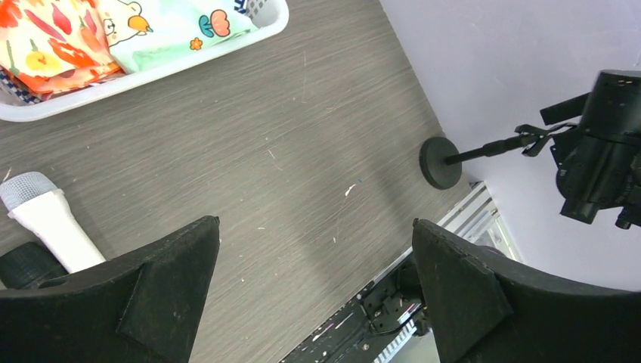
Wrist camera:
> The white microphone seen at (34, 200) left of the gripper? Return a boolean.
True
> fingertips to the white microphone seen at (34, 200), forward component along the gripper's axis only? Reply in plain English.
Projected onto the approach axis, the distance from the fingertips to the white microphone seen at (34, 200) comes to 11.4cm.
